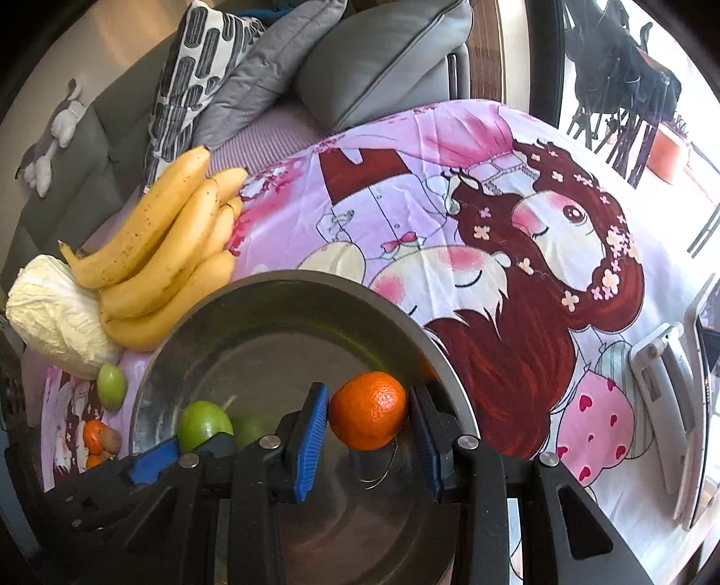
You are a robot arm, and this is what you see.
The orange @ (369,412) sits 107mm from the camera.
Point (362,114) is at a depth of 305mm.
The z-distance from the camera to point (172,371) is 171mm.
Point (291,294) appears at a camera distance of 165mm.
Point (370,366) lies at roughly 155mm from the camera.
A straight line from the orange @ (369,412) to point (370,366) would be 49mm long.
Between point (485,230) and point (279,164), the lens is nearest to point (485,230).
